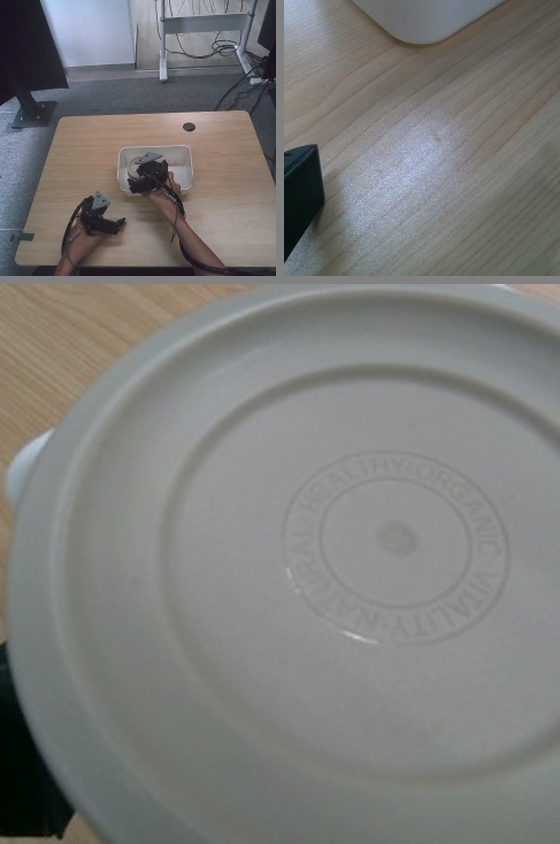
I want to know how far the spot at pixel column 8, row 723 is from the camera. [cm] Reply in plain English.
The depth of the spot at pixel column 8, row 723 is 6.2 centimetres.

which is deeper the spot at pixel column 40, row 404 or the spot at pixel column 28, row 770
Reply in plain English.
Of the spot at pixel column 40, row 404 and the spot at pixel column 28, row 770, the more remote from the camera is the spot at pixel column 40, row 404.

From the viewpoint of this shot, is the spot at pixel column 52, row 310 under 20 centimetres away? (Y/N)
N

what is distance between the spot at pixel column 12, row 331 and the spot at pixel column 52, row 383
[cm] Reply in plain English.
The segment joining the spot at pixel column 12, row 331 and the spot at pixel column 52, row 383 has a length of 5.1 centimetres.

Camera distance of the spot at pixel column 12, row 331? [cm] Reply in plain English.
Seen from the camera, the spot at pixel column 12, row 331 lies at a depth of 27.4 centimetres.

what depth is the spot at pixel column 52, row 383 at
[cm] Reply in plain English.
The camera is separated from the spot at pixel column 52, row 383 by 25.2 centimetres.

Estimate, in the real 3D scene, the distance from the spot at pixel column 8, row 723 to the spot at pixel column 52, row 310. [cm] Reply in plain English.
Measured in 3D, the distance from the spot at pixel column 8, row 723 to the spot at pixel column 52, row 310 is 28.7 centimetres.

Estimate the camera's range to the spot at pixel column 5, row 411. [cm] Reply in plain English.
Seen from the camera, the spot at pixel column 5, row 411 lies at a depth of 24.2 centimetres.

